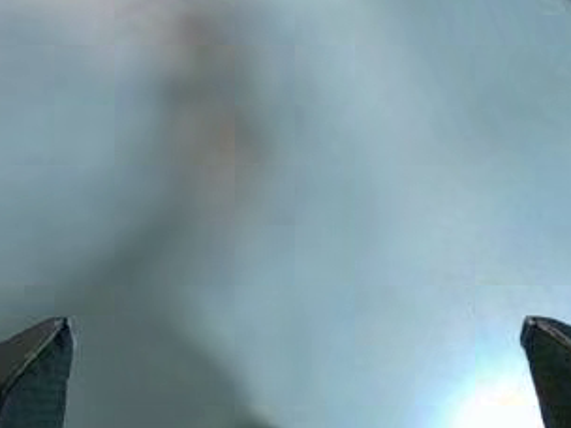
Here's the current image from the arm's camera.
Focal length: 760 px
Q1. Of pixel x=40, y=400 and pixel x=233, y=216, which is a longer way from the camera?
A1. pixel x=233, y=216

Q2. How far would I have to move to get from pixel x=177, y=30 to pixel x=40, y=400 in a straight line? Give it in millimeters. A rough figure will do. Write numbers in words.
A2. seven hundred twenty-seven millimetres

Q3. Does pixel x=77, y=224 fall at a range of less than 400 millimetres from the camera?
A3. no

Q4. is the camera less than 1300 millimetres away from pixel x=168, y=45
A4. yes

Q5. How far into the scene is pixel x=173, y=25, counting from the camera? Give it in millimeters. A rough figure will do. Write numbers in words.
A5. seven hundred eighty-two millimetres

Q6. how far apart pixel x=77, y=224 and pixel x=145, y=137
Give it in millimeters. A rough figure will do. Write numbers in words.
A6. one hundred thirteen millimetres

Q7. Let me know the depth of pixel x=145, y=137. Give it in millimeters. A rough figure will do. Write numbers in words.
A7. seven hundred eighty-five millimetres

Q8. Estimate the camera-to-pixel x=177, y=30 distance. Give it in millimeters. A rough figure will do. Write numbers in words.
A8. seven hundred eighty-three millimetres

